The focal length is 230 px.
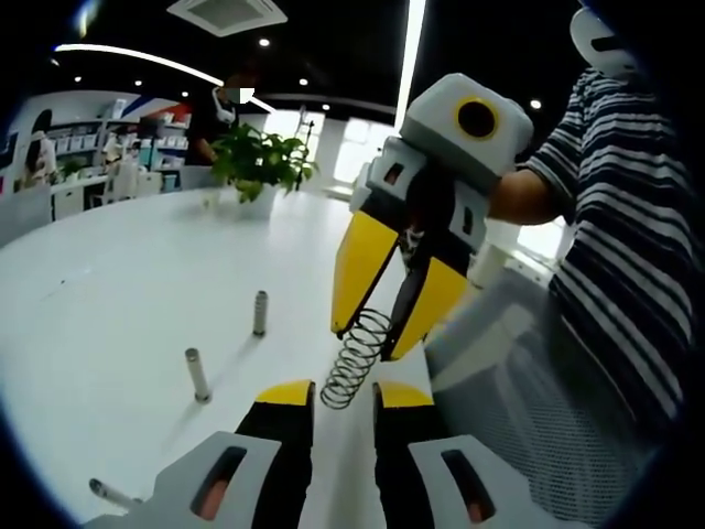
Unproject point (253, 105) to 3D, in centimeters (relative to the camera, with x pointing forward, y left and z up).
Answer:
(410.5, 222.6, 396.2)

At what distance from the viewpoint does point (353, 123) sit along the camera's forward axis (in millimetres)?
4319

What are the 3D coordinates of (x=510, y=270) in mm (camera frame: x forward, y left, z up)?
(251, -211, 4)

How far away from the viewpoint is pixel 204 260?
0.388 metres

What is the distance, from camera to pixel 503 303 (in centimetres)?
24.3

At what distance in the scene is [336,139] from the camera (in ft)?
14.655

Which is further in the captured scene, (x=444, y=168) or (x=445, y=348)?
(x=445, y=348)

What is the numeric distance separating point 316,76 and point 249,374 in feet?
15.654

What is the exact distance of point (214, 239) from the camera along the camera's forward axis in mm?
492

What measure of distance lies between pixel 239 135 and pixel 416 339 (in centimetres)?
82.7

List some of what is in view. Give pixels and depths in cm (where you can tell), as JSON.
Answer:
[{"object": "spring", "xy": [354, 358]}, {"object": "striped shirt", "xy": [628, 219]}, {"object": "green plant", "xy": [260, 159], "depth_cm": 64.8}]

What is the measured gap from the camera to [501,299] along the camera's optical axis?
24.8 centimetres

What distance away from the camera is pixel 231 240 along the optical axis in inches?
20.27

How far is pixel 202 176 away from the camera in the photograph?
106.7 cm

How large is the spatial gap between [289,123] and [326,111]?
89.1cm

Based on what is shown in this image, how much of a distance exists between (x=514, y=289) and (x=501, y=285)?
2.1cm

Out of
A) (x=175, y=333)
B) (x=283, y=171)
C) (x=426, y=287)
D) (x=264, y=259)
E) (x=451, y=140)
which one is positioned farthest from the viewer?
(x=283, y=171)

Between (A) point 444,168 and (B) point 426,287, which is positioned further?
(A) point 444,168
